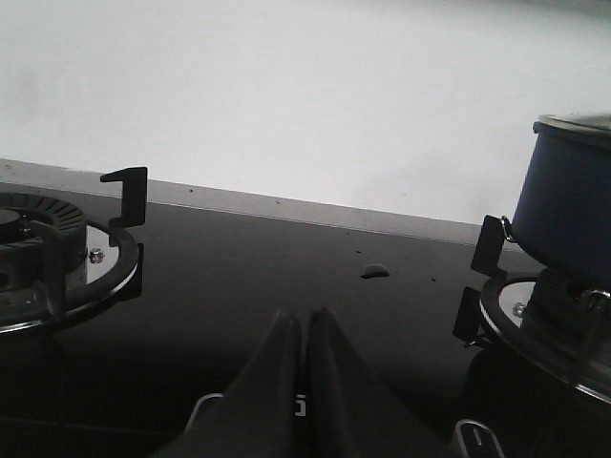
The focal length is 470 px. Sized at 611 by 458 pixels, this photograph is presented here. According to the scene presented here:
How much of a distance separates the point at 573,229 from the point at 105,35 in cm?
47.8

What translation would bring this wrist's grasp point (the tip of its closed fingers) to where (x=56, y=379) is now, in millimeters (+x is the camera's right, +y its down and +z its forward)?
(-122, 50, 116)

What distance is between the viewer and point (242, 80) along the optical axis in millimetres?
529

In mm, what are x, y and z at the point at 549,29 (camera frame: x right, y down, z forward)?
(270, -201, 528)

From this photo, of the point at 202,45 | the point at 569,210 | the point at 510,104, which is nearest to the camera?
the point at 569,210

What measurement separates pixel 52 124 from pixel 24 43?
0.088 m

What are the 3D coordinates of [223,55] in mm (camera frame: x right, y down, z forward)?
(-90, -170, 519)

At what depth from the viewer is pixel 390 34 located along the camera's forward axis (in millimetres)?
522

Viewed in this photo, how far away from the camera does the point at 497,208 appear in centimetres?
59.1

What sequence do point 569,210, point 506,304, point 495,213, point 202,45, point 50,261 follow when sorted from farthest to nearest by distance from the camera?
point 495,213
point 202,45
point 506,304
point 569,210
point 50,261

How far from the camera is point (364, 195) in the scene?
58.0cm

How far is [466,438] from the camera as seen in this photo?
0.759 feet

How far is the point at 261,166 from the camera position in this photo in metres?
0.562

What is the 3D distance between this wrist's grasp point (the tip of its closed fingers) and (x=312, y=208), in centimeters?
44.0

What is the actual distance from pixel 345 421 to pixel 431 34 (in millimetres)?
525

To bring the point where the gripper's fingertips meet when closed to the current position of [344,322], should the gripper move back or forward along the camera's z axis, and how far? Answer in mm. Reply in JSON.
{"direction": "forward", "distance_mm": 201}

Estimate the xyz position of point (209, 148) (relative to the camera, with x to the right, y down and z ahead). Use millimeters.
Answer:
(-113, -72, 552)

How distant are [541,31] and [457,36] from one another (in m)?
0.094

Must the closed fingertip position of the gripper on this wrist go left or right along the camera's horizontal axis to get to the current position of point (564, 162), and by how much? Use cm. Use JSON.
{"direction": "right", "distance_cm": 15.6}

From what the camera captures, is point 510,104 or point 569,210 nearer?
point 569,210

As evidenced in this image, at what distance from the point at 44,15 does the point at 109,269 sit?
32.9 cm

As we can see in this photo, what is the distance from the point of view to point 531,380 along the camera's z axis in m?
0.286

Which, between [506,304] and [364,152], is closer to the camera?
[506,304]

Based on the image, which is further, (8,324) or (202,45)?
(202,45)

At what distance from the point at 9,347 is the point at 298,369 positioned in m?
0.223

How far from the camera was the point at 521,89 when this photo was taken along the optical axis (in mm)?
546

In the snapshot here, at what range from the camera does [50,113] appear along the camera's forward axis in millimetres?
532
